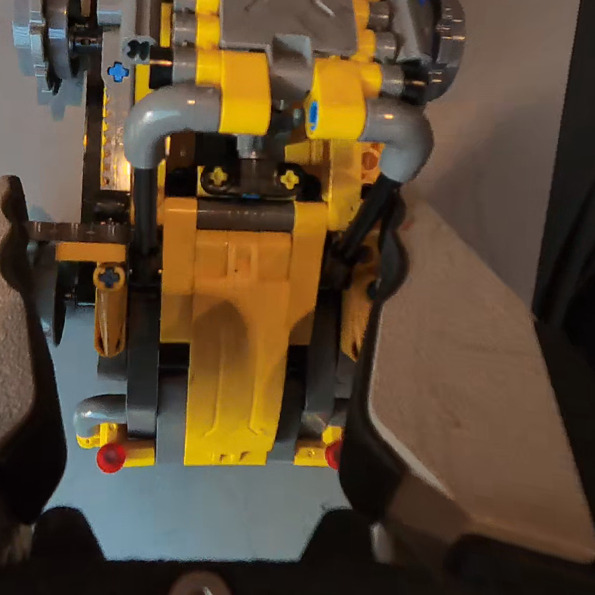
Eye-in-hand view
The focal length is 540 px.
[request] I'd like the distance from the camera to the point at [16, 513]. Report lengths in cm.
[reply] The camera is 6.9 cm from the point at [16, 513].
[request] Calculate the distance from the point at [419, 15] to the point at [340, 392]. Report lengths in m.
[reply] Roughly 0.094 m.
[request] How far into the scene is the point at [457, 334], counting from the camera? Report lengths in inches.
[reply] Estimated at 3.6 in.
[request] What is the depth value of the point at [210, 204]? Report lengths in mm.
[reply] It's about 120 mm away.
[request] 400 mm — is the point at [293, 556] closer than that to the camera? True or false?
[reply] true
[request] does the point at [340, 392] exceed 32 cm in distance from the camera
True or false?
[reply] false
